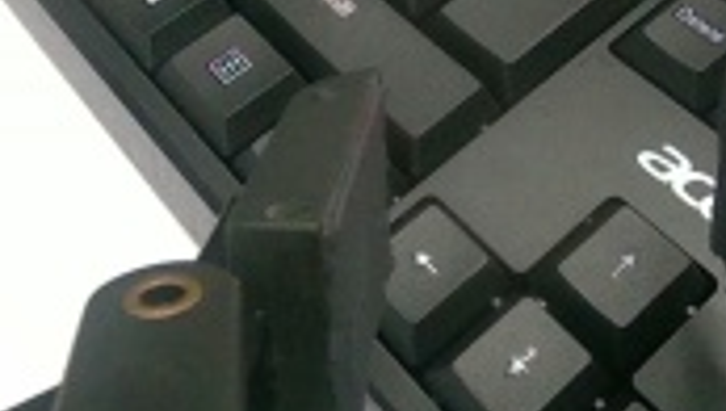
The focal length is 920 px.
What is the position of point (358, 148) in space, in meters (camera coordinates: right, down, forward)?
(0.000, -0.005, 0.084)

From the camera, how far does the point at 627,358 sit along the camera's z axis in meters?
0.117

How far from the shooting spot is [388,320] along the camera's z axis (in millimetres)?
126

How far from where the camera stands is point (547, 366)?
0.116 metres

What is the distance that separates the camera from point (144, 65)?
157mm

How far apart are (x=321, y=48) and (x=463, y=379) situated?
59 mm

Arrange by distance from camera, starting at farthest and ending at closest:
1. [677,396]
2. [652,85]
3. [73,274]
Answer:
[73,274], [652,85], [677,396]

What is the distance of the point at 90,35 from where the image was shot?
165 millimetres

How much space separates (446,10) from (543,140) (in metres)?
0.028

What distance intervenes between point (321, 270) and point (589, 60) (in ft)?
0.272

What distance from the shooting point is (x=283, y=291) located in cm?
7.4

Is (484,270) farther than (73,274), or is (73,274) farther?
(73,274)

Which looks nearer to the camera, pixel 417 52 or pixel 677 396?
pixel 677 396

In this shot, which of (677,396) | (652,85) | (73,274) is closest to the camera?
(677,396)

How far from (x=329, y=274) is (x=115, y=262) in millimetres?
93

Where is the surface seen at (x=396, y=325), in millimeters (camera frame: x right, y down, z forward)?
(5, 16, 125)

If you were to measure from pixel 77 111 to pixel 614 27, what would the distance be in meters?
0.099

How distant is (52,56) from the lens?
183 millimetres

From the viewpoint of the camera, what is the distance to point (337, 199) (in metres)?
0.076

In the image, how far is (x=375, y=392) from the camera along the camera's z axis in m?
0.126

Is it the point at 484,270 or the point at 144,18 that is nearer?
the point at 484,270

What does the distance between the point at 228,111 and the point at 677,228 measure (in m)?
0.070

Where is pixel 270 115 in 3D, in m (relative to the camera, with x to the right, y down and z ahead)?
(-0.014, -0.014, 0.146)
